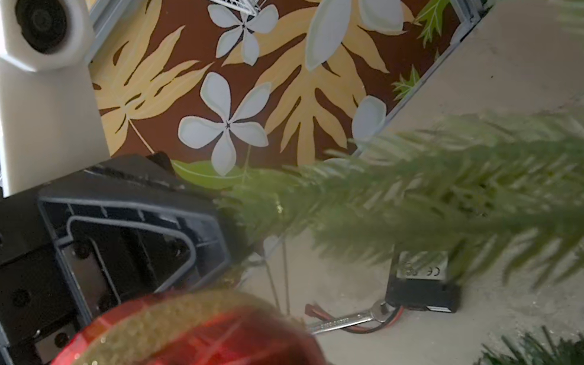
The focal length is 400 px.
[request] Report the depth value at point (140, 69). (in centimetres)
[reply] 51.0cm
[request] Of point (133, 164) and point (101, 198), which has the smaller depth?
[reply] point (101, 198)
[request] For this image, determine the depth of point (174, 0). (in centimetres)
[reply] 50.7cm
